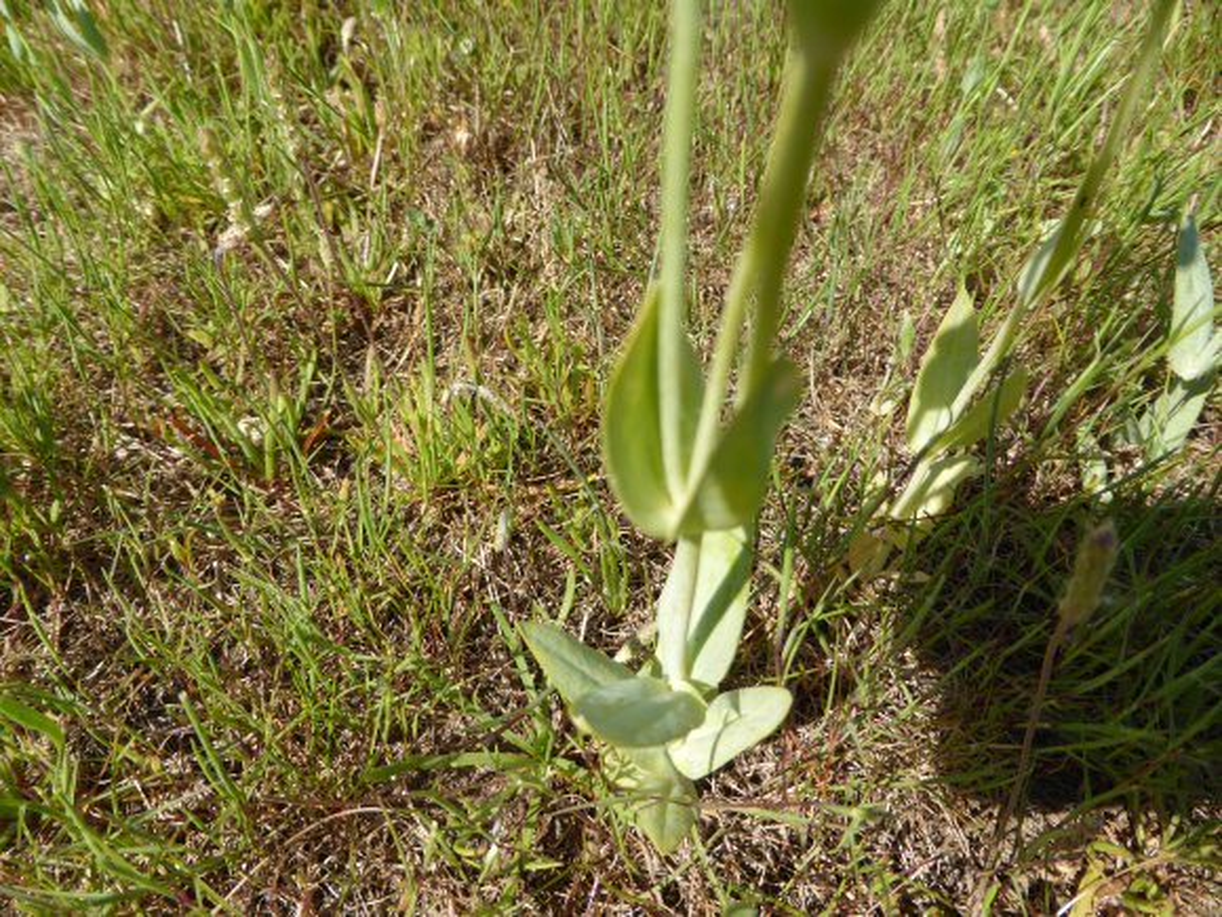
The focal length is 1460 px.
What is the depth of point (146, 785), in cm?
29.8
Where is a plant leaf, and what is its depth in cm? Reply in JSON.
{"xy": [645, 424], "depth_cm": 24.0}
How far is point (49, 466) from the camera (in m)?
0.333
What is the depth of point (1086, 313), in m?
0.352
